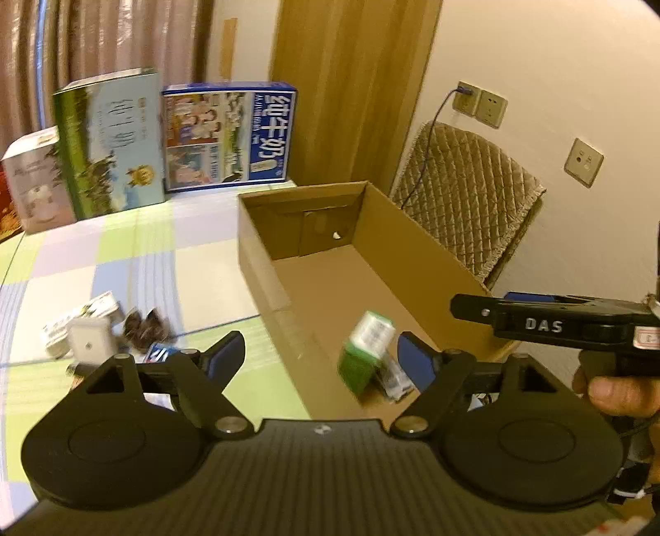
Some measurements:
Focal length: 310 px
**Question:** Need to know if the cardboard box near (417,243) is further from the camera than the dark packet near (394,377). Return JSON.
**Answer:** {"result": true}

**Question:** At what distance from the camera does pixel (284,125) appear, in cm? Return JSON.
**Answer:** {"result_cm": 61.4}

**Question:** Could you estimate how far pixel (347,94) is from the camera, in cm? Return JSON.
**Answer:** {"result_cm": 74.7}

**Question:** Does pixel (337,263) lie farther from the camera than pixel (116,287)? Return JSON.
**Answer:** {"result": true}

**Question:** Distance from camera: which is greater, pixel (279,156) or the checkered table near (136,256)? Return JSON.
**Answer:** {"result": "pixel (279,156)"}

